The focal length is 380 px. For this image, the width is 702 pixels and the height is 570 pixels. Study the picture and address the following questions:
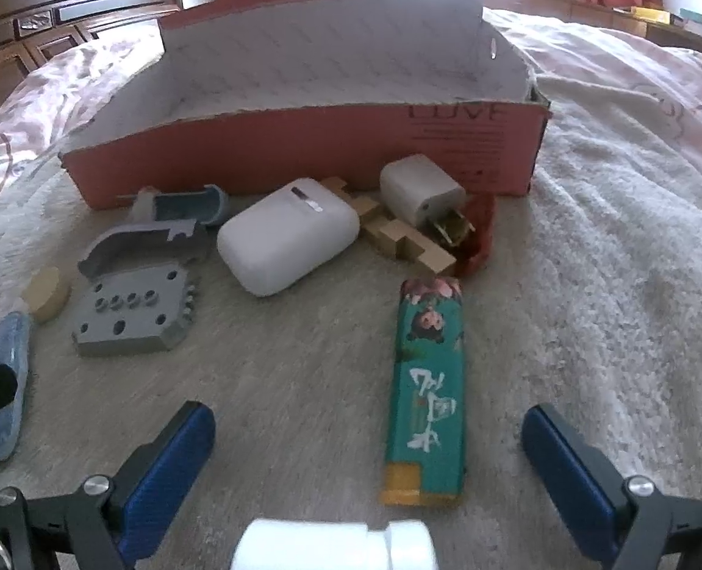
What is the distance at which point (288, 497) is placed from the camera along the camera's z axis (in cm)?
9.9

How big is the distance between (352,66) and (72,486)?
0.332 meters

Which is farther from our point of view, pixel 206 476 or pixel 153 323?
pixel 153 323

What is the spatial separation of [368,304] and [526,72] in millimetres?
157

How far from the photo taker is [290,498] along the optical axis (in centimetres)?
9.9

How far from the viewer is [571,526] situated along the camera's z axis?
6.6cm

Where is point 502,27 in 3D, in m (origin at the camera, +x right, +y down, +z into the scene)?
(0.200, -0.353, 0.387)

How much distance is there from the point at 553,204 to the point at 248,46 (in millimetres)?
268

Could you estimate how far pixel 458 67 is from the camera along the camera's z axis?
263 millimetres

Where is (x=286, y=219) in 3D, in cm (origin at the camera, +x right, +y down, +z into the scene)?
(-2.6, -2.6, 14.5)

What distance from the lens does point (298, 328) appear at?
0.137 meters

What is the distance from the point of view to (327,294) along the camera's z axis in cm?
14.5

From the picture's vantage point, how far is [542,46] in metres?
0.325

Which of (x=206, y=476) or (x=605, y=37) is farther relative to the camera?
(x=605, y=37)

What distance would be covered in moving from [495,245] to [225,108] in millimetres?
240

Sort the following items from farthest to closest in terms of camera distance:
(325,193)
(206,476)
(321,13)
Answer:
(321,13) → (325,193) → (206,476)

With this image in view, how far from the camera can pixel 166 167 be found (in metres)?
0.175

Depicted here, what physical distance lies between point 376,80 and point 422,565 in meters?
0.309

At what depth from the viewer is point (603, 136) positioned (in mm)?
217

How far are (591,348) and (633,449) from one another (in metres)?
0.042

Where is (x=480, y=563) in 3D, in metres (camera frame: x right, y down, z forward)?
(0.036, 0.079, 0.080)

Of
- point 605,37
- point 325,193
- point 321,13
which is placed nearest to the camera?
point 325,193

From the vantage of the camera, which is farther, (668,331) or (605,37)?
(605,37)
